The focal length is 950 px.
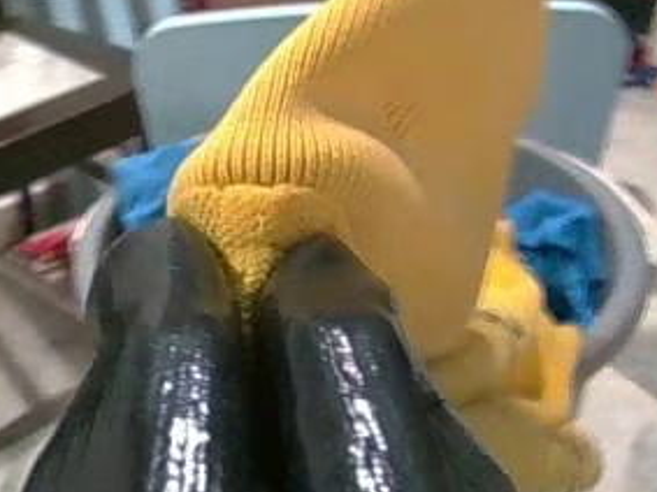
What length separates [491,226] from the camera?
0.157 meters

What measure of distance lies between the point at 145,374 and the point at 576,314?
0.505 m

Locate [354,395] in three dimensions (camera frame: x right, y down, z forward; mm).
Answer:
(2, 11, 68)

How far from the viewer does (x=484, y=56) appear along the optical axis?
0.459 feet

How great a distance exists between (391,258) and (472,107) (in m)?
0.032

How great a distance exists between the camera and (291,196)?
99mm

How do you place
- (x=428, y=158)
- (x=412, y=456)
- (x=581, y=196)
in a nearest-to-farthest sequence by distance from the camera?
(x=412, y=456) → (x=428, y=158) → (x=581, y=196)

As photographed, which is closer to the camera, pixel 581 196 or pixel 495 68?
pixel 495 68

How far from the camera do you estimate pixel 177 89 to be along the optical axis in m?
0.743

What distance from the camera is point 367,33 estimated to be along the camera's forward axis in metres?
0.120

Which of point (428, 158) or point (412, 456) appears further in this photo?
point (428, 158)

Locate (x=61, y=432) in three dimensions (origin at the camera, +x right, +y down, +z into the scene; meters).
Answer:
(-0.021, 0.015, 0.072)

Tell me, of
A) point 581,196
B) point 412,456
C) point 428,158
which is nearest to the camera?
point 412,456

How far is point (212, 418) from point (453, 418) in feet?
0.059

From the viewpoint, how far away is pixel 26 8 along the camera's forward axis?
1395 mm

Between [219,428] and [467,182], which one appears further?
[467,182]

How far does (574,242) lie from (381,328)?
514mm

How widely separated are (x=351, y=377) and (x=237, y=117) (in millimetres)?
48

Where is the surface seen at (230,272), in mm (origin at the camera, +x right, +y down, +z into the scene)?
(-10, 3, 91)

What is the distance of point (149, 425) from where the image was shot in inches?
2.52

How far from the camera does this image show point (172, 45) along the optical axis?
2.387 ft

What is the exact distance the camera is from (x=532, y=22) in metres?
0.147
